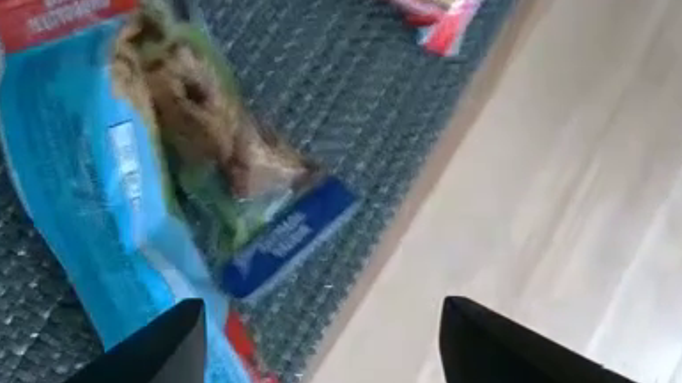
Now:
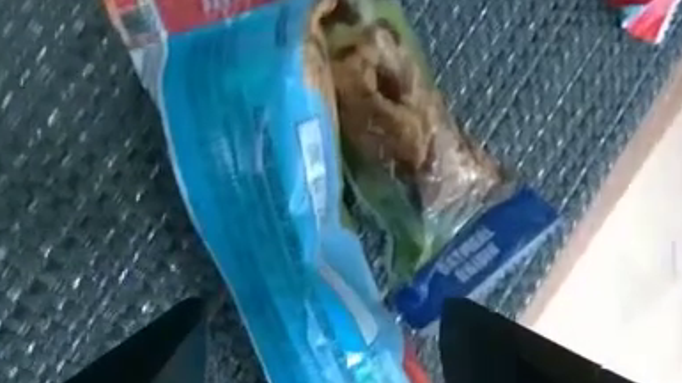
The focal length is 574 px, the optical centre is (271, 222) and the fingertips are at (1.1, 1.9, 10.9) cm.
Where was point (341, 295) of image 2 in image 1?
[159, 269]
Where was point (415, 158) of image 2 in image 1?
[221, 153]
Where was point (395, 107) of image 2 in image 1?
[201, 111]
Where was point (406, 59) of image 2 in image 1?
[206, 71]
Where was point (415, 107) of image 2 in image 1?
[217, 111]
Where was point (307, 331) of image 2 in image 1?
[132, 302]
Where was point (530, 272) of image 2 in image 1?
[349, 250]
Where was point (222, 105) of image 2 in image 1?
[48, 113]
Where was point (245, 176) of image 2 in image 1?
[70, 172]
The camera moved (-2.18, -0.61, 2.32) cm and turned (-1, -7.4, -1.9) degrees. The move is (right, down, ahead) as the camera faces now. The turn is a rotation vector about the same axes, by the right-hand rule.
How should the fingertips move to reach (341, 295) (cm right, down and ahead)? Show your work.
Same point in image 1: (159, 269)
Lens distortion: small
Corrected for the turn = (159, 269) rotated by (1, 7.4, 1.9) degrees = (233, 256)
Disparity in x = 233 - 341 = -108 px
Pixels from centre = 233 - 271 = -38 px
Depth = (focal length · move right - pixels from centre · move ahead) / disparity = (574 · (-2.18) - (-38) · 2.32) / (-108) = (-1251.32 - (-88.16)) / (-108) = -1163.16 / (-108) = 10.8 cm
Right of the camera = (x - centre x) · depth / focal length = (341 - 271) · 10.8 / 574 = 1.3 cm
Down from the camera = (y - centre y) · depth / focal length = (295 - 222) · 10.8 / 574 = 1.4 cm
Offset = (right, down, depth) - fingertips = (1.3, 1.4, 10.8) - (1.1, 1.9, 10.9) = (0.2, -0.5, -0.1) cm
Is that point where the fingertips would close? yes
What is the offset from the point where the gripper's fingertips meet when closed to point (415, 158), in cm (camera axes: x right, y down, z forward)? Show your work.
Same point in image 1: (221, 153)
Lens distortion: small
Corrected for the turn = (221, 153) rotated by (1, 7.4, 1.9) degrees = (298, 143)
Disparity in x = 298 - 415 = -117 px
Pixels from centre = 298 - 271 = 27 px
Depth = (focal length · move right - pixels from centre · move ahead) / disparity = (574 · (-2.18) - 27 · 2.32) / (-117) = (-1251.32 - 62.64) / (-117) = -1313.96 / (-117) = 11.2 cm
Right of the camera = (x - centre x) · depth / focal length = (415 - 271) · 11.2 / 574 = 2.8 cm
Down from the camera = (y - centre y) · depth / focal length = (158 - 222) · 11.2 / 574 = -1.2 cm
Offset = (right, down, depth) - fingertips = (2.8, -1.2, 11.2) - (1.1, 1.9, 10.9) = (1.7, -3.1, 0.3) cm
Is that point where the fingertips would close? no
